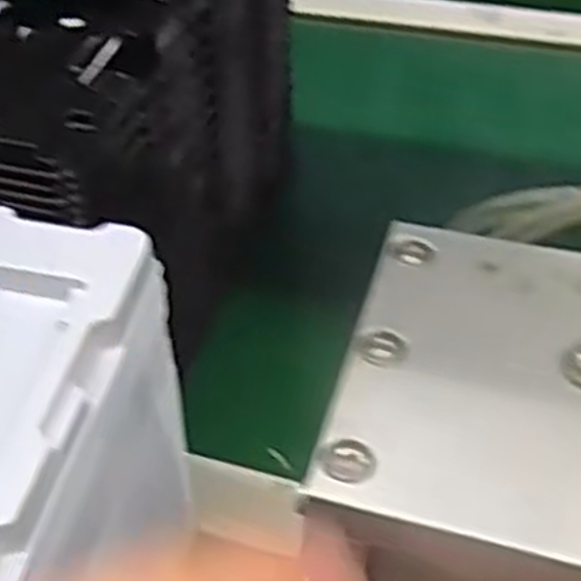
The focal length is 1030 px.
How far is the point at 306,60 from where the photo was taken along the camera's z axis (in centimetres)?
68.8

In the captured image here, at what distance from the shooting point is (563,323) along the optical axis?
224 mm

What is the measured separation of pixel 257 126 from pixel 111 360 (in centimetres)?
29.0

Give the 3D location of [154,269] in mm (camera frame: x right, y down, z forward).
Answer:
(-45, -7, 342)

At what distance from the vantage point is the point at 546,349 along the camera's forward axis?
219mm

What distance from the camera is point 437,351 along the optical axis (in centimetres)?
22.0

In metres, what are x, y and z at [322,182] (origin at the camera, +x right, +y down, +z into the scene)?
(0.019, -0.065, 0.625)

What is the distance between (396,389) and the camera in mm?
213

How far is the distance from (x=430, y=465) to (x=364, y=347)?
32 mm

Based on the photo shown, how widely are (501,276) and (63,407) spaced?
13.0cm

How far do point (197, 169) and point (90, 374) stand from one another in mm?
207

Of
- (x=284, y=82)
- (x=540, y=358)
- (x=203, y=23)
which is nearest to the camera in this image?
(x=540, y=358)

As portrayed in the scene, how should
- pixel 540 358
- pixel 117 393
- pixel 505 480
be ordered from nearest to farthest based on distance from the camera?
pixel 505 480, pixel 540 358, pixel 117 393

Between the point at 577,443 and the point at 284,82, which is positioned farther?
the point at 284,82

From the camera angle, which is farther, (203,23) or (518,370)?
(203,23)

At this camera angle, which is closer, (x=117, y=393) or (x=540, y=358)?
(x=540, y=358)

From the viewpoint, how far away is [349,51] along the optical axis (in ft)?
2.280

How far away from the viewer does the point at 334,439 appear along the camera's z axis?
20.2cm

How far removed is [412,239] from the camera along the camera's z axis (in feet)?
0.795

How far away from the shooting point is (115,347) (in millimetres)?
316

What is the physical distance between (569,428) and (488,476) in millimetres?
20

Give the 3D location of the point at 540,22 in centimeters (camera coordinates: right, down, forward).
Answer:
(17.5, -18.9, 75.5)

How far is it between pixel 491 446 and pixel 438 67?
21.48 inches
